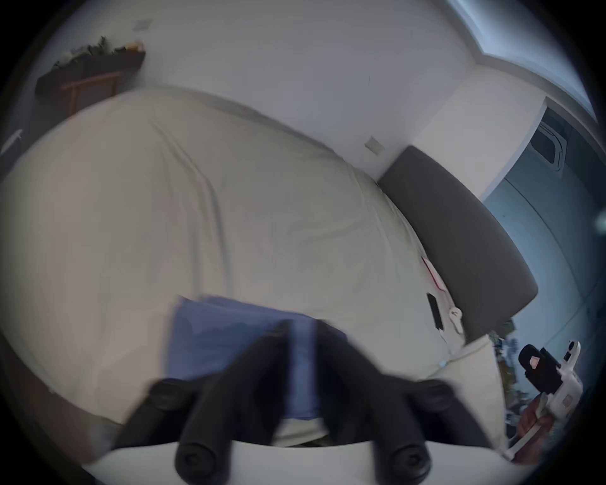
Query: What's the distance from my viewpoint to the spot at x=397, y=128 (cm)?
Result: 116.9 cm
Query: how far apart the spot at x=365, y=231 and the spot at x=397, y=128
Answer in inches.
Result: 46.6 in
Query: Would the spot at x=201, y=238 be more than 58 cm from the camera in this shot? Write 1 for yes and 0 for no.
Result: 0
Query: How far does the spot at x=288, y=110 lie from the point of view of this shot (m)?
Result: 1.037 m
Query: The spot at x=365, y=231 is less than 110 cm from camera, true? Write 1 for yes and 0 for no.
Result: 1
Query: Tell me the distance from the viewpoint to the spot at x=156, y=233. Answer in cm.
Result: 20.8 cm
